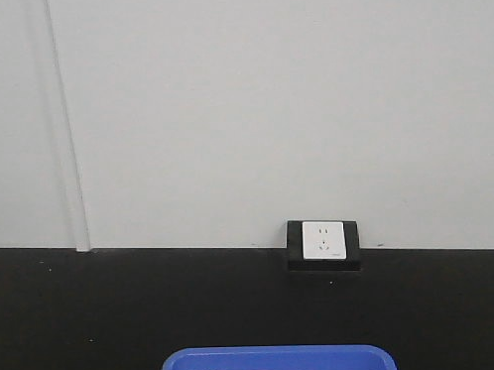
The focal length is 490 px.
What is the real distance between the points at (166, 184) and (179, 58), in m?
0.249
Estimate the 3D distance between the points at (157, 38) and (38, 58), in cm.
22.4
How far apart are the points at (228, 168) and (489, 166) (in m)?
0.530
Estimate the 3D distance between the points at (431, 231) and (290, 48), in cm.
48.3
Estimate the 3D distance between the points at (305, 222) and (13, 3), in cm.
66.7
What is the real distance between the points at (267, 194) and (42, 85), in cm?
47.7
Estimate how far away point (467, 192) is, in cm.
101.4
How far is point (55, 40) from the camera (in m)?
0.879
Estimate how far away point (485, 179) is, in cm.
100.3
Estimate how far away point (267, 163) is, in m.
0.983
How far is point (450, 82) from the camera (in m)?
0.922
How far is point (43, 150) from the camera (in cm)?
97.5
